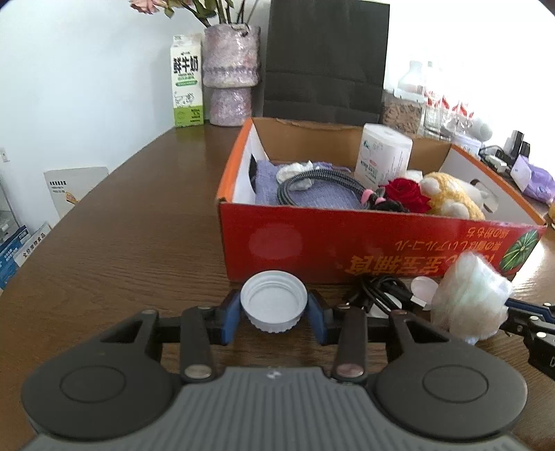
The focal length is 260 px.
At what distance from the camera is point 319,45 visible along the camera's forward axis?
430 millimetres

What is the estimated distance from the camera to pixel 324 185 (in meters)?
0.246

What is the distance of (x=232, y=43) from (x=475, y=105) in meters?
0.659

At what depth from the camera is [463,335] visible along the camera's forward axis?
0.122 m

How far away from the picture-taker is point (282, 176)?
25.8 centimetres

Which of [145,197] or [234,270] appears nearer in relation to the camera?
[234,270]

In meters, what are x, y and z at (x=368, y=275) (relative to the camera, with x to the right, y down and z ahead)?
(0.070, 0.033, 0.183)

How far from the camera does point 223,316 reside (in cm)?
10.3

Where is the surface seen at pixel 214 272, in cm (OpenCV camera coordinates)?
(-4.9, 3.3, 20.6)

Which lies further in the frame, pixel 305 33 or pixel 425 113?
pixel 425 113

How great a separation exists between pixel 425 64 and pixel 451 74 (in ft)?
0.272

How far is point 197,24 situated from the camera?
48.8cm

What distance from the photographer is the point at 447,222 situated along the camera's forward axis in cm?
15.2

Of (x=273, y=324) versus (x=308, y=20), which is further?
(x=308, y=20)

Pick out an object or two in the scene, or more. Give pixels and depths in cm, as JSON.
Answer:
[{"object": "brown wooden counter", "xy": [120, 243], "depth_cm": 22.9}, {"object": "round white ribbed plastic cap", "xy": [273, 301], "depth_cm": 14.2}]

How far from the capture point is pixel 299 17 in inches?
15.70

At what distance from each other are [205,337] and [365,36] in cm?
58.2

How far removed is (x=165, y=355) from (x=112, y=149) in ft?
2.711
